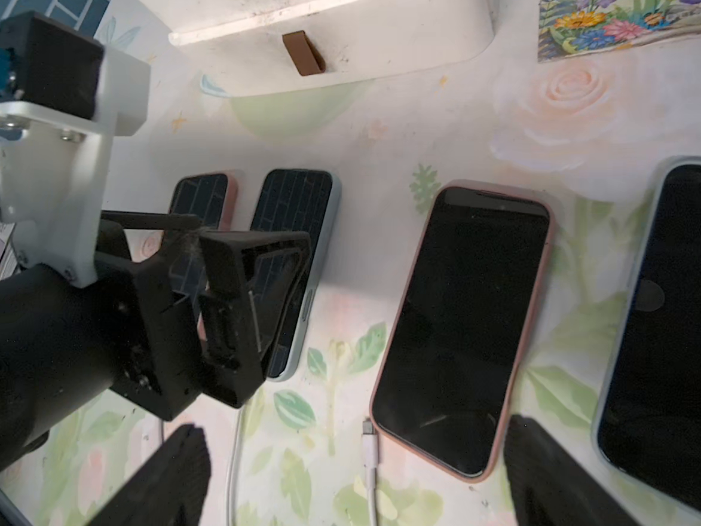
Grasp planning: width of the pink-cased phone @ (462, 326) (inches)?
2.9 in
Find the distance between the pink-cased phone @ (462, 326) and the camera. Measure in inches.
9.3 in
